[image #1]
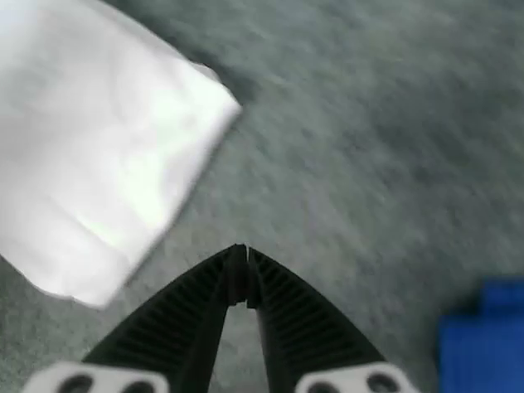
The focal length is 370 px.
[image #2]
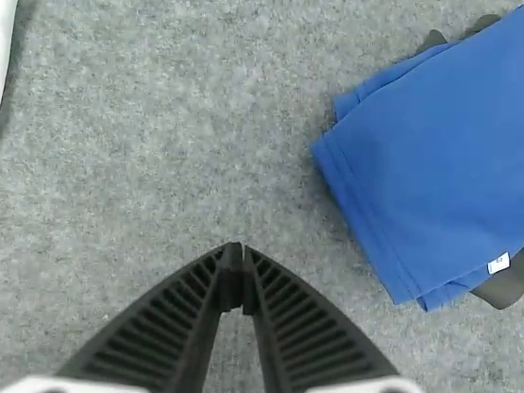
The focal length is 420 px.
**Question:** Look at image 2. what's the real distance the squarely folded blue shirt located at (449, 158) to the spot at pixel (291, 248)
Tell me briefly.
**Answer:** About 0.115 m, straight-line.

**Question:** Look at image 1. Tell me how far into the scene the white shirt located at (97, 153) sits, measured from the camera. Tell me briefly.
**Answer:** Somewhere near 0.224 m.

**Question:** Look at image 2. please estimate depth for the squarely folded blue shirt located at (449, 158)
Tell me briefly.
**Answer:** I'd estimate 0.265 m.

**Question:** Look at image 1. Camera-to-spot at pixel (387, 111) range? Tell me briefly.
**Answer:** Estimated at 0.223 m.

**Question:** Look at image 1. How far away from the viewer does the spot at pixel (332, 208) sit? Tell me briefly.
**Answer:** 0.238 m or so.

